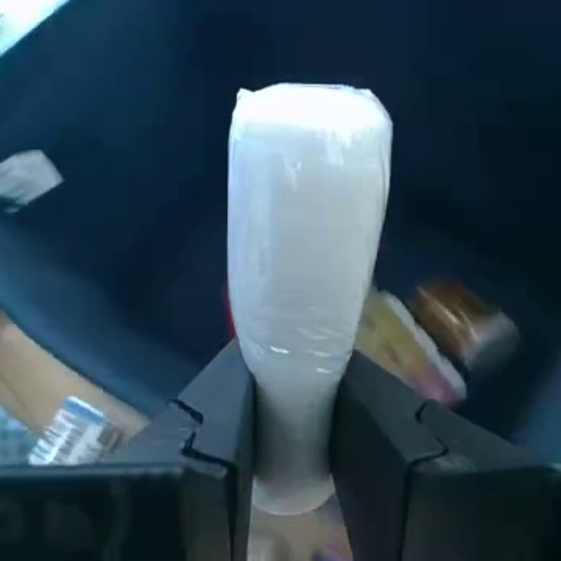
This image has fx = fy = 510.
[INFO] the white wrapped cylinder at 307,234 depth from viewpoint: 7.6 centimeters
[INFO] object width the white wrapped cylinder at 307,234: 2.2 centimeters
